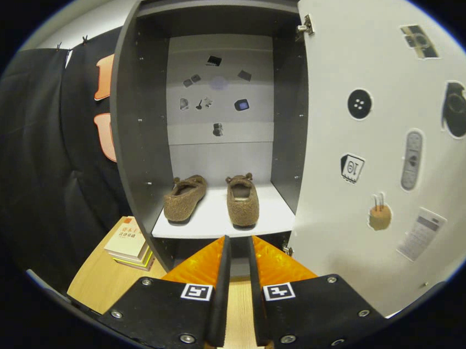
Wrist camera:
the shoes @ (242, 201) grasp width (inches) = 2.9
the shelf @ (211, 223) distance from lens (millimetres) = 426
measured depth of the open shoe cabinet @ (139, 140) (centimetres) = 37.3
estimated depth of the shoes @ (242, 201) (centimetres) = 39.7
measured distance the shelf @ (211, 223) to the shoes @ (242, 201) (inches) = 4.3
